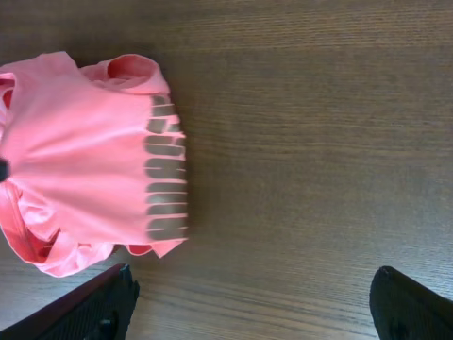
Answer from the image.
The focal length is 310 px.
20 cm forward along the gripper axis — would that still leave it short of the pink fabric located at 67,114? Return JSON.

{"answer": false}

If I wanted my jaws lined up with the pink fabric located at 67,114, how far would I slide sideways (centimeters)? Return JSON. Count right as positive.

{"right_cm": -15}

